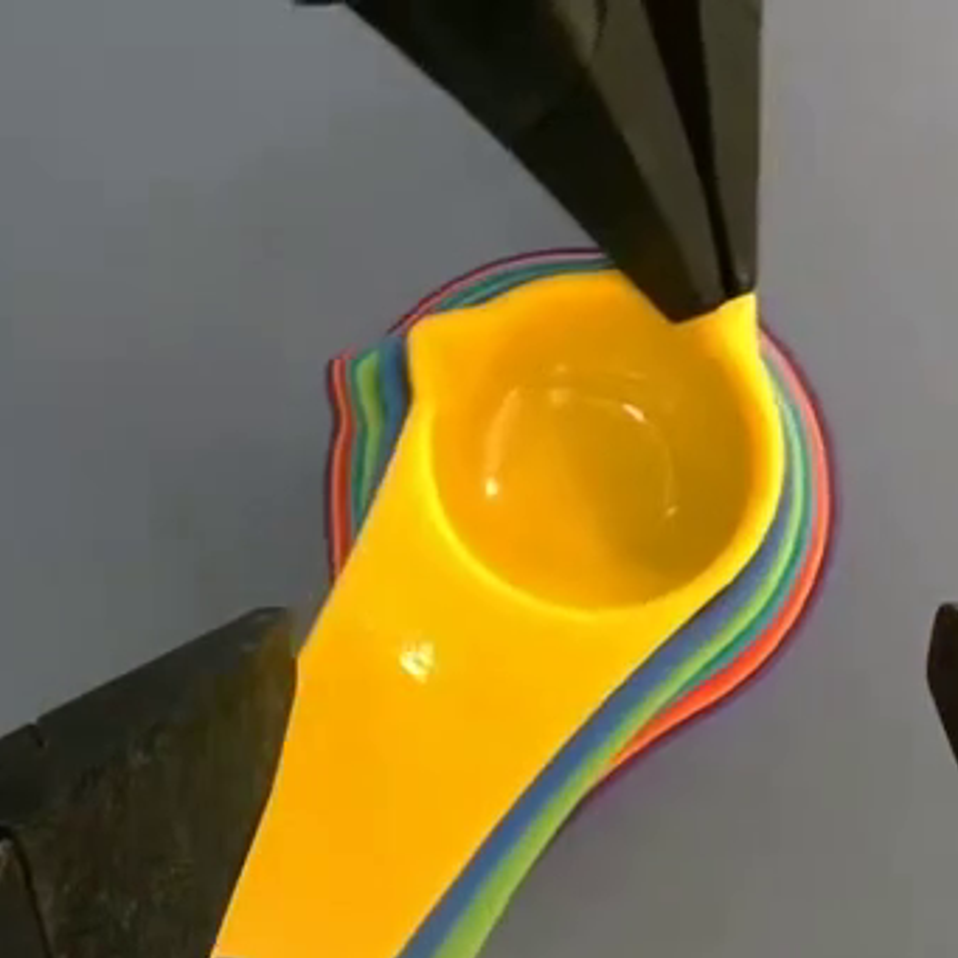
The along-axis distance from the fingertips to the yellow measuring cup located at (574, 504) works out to 3 cm.
